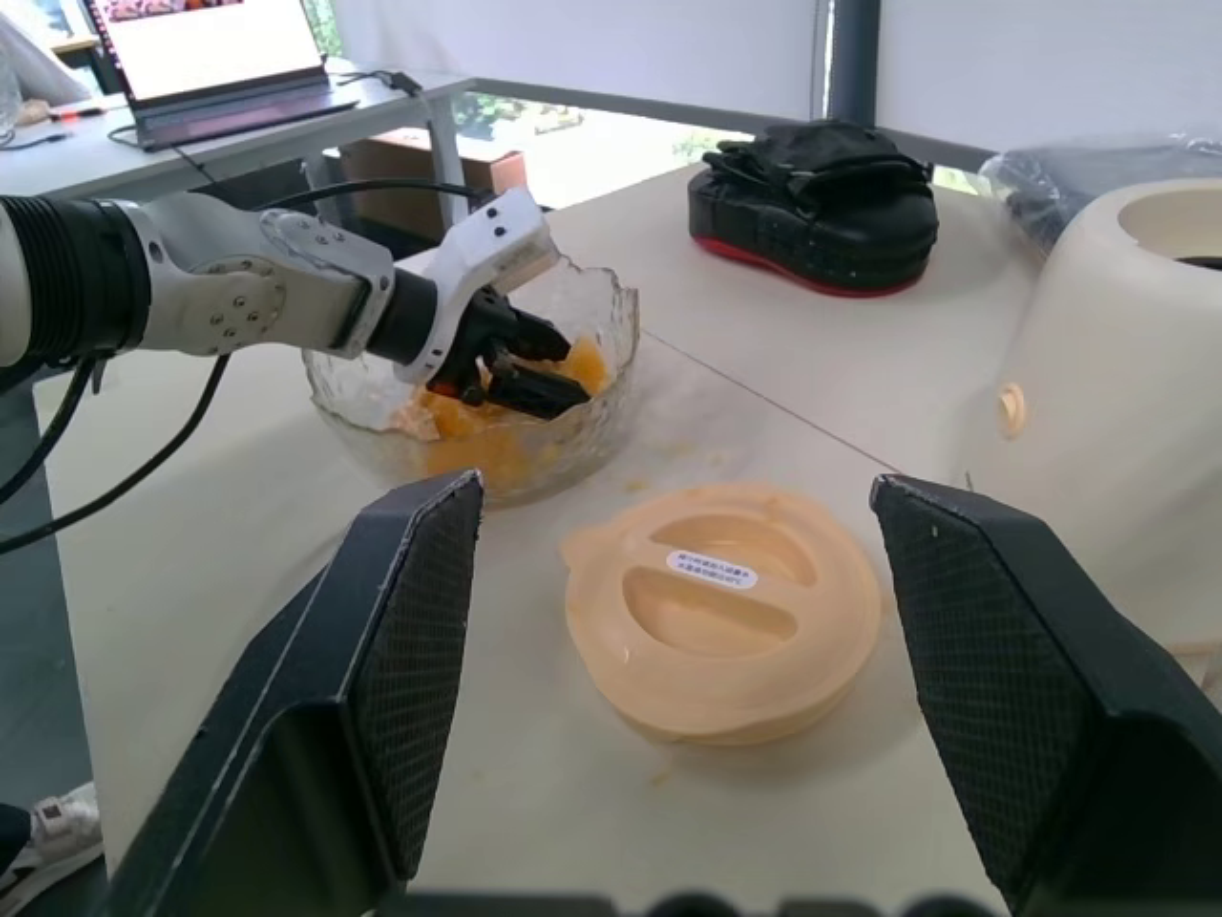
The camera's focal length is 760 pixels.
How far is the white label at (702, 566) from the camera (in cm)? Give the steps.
Actual size ~ 3.7 cm
Edges: (669, 557), (755, 582)
Size in pixels = sqrt((755 - 669)**2 + (582 - 557)**2) = 90 px
Depth = focal length * actual size / size in pixels = 760 * 3.7 / 90 = 31.2 cm
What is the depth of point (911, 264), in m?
0.565
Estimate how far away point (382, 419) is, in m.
0.435
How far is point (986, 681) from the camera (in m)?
0.073
